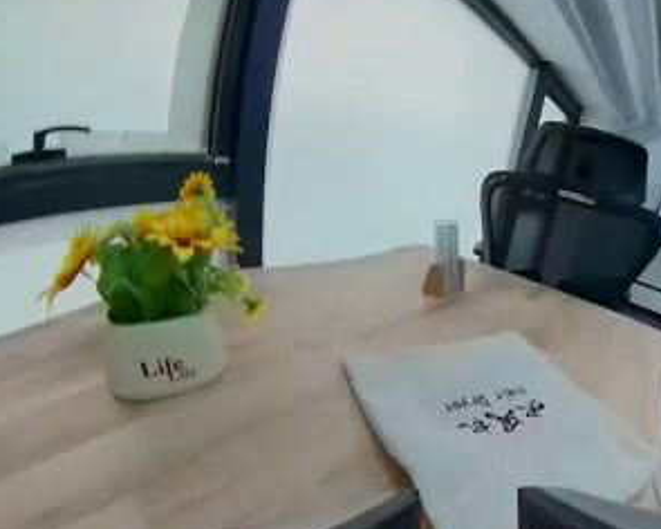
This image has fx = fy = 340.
closest to cam between the point at (491, 422) and the point at (317, 411)?
(A) the point at (317, 411) (B) the point at (491, 422)
(B)
What's the camera depth reading for the point at (229, 305)?
(A) 0.542 m (B) 0.326 m
(A)
In terms of depth, which comes first from the camera: the point at (556, 79) or the cloth bag located at (498, 413)?
(A) the point at (556, 79) (B) the cloth bag located at (498, 413)
(B)
What's the range from the camera to the point at (314, 265)?
(A) 1.488 m (B) 0.755 m
(B)
Please determine how far apart the point at (314, 265) and the cloth bag located at (498, 413) are.
(A) 1.308 m (B) 0.833 m (C) 2.055 m (D) 0.530 m
(D)
Tell which is farther away: the point at (422, 149) or the point at (494, 166).
(A) the point at (494, 166) (B) the point at (422, 149)
(A)
